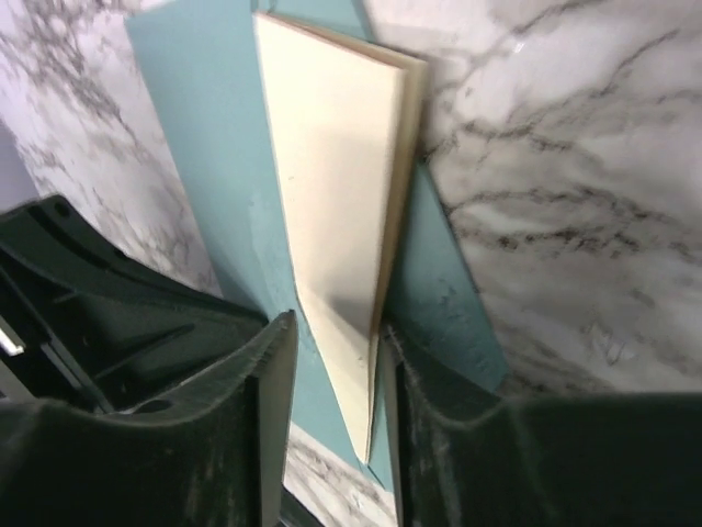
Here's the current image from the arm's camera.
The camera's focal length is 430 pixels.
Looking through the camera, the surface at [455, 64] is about 0.093 m away.
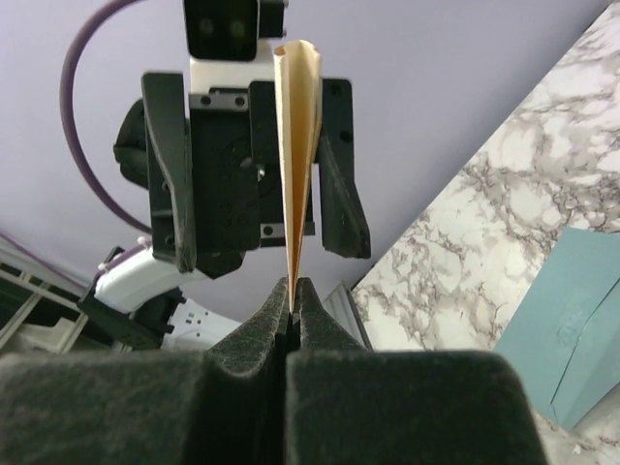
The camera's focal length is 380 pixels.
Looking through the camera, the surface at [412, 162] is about 0.777 m away.
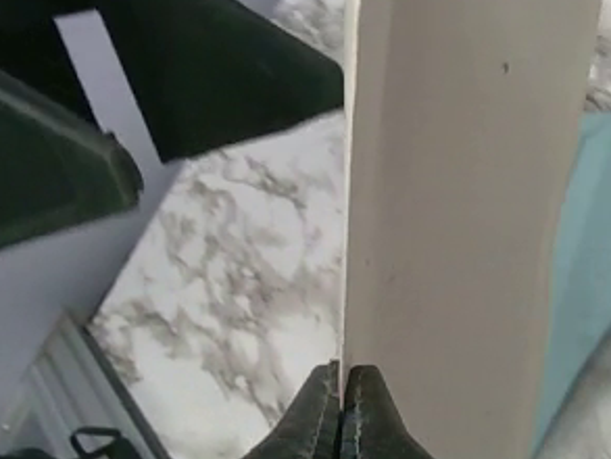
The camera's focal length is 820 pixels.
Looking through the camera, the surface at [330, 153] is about 0.644 m away.
